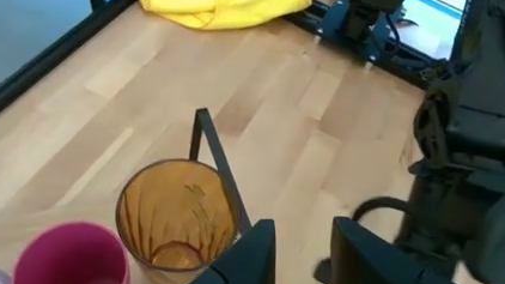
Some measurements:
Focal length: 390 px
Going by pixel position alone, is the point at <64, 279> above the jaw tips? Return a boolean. False.
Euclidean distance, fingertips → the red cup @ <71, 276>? About 29.3cm.
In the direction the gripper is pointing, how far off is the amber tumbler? About 23.9cm.
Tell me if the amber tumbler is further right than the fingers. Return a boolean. False
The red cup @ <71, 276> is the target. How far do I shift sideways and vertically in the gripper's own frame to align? Left by 17.4cm, down by 14.4cm.
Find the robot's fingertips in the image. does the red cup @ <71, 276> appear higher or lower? Lower.
